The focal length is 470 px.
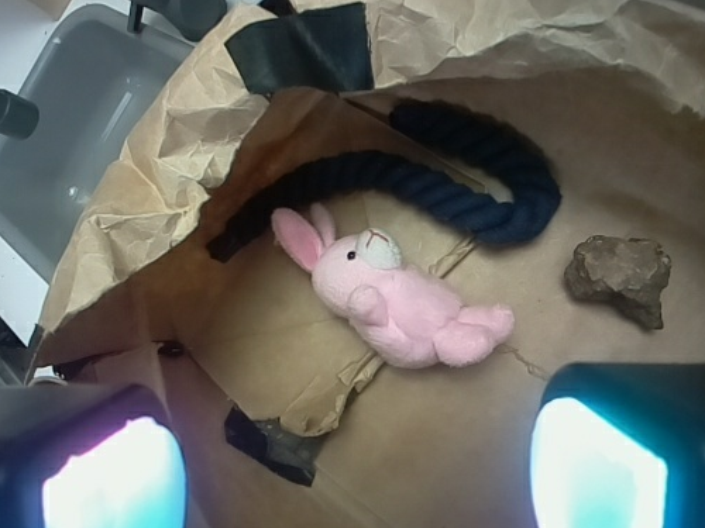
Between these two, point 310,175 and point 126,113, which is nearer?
point 310,175

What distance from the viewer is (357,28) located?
0.402 feet

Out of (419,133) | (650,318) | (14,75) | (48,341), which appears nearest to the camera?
(48,341)

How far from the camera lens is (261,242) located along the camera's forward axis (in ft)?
0.755

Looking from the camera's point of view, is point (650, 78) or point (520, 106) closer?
point (650, 78)

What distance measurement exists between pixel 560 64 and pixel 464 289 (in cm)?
11.1

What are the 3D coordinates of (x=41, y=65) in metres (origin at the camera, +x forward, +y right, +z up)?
(0.328, -0.238, 0.152)

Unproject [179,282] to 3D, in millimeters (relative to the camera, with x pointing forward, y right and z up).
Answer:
(221, -83, -9)

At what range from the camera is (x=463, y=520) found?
0.198 m

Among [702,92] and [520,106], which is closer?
[702,92]

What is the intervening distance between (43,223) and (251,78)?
0.313 m

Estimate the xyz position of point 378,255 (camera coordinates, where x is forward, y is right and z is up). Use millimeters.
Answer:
(179, 10, 3)

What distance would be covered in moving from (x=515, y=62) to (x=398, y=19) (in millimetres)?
34

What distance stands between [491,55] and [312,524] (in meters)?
0.191

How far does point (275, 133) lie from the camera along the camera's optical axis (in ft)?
0.683

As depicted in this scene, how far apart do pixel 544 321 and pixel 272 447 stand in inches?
5.20

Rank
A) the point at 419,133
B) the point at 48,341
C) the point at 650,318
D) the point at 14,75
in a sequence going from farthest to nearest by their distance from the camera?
the point at 14,75, the point at 419,133, the point at 650,318, the point at 48,341

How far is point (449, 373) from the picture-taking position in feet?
0.684

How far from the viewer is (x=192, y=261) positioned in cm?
22.1

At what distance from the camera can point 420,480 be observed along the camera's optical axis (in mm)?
205

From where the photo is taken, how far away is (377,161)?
0.690ft

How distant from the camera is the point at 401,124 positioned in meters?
0.215

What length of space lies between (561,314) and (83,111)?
0.384 metres
